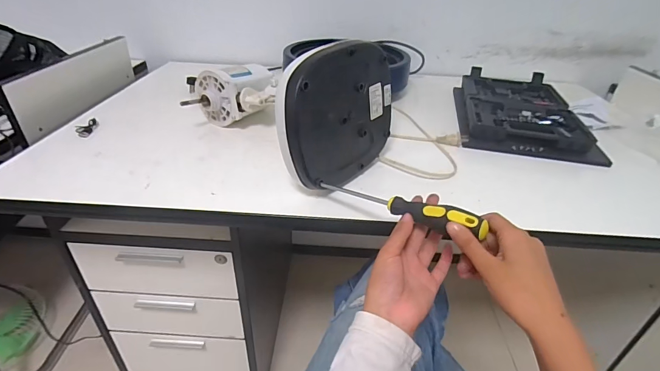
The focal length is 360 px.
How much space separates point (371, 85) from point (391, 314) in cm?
33.5

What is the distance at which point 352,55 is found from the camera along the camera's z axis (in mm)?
481

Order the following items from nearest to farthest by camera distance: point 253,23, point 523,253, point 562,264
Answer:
point 523,253 < point 562,264 < point 253,23

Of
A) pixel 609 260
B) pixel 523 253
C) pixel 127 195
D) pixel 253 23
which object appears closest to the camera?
pixel 523 253

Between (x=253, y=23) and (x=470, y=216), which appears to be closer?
(x=470, y=216)

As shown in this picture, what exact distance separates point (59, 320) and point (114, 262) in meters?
0.706

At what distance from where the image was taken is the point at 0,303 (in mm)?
1106

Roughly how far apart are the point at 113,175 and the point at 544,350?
1.866 feet

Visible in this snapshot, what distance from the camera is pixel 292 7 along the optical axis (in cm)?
105.0

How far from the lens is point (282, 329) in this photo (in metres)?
1.138

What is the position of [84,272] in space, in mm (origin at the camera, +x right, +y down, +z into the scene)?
(-468, 165, 688)

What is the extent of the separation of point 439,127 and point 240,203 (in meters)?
0.443

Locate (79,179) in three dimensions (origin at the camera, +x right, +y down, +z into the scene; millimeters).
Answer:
(-359, -9, 517)

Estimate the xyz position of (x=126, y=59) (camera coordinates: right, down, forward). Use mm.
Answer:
(-521, -322, 921)

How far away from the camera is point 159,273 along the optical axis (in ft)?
2.278

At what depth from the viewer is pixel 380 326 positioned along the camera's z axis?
1.079 feet

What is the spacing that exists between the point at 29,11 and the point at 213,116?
1213mm

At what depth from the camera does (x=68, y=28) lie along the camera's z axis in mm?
1424

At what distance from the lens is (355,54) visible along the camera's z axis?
1.586ft

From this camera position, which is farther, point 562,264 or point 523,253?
point 562,264

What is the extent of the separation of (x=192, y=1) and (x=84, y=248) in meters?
0.749

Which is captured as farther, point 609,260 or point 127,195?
point 609,260

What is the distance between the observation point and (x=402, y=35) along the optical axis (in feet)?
3.279
